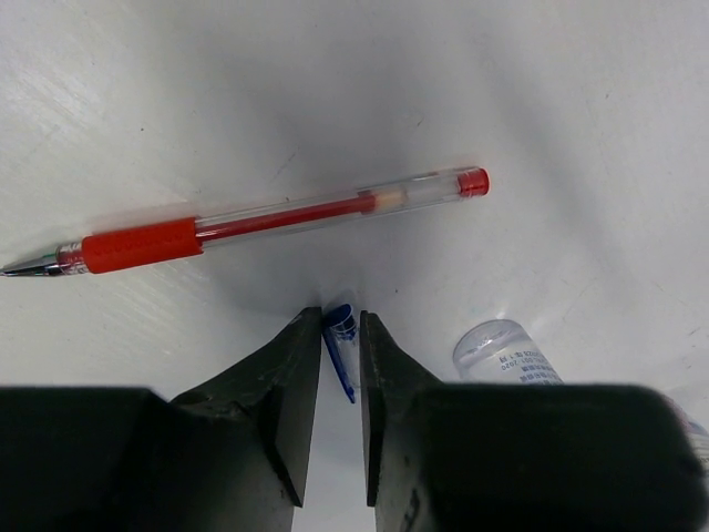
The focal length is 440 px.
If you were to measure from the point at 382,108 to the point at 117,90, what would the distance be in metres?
0.064

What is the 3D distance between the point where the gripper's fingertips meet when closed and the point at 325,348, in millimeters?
17

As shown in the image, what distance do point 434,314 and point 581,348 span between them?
0.258 feet

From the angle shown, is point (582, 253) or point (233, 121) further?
point (582, 253)

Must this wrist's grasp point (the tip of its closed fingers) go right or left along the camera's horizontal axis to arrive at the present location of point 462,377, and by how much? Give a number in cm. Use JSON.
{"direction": "right", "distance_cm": 5.0}

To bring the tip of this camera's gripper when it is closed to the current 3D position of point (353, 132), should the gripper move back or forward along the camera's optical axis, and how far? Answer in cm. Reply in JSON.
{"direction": "back", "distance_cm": 3.2}

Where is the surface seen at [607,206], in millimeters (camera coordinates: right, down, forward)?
(88, -22, 149)

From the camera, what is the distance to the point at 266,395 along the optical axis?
0.076 meters

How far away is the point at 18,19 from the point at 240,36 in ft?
0.147

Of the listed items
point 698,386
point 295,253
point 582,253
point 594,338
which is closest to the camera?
point 295,253

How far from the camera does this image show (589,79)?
0.122m

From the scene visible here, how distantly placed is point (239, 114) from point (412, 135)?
0.153ft

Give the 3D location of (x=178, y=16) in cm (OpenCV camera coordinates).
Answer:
(-3.9, -5.6, 9.5)

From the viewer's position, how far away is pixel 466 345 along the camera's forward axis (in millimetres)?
170

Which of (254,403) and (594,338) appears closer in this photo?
(254,403)

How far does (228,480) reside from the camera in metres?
0.055

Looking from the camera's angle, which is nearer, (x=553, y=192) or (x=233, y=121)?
(x=233, y=121)

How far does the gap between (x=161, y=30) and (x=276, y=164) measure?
0.040 m

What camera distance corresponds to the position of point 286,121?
0.368ft

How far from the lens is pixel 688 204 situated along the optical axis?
0.513ft

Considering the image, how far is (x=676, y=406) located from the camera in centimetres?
23.5

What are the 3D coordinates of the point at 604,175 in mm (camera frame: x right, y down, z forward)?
(82, -31, 142)

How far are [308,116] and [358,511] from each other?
21.0 cm

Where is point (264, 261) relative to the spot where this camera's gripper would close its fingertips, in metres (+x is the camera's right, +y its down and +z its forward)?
(-0.022, -0.019, -0.015)

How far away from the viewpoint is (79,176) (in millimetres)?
109

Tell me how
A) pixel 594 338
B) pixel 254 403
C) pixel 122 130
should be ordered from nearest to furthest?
pixel 254 403 < pixel 122 130 < pixel 594 338

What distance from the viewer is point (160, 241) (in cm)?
11.6
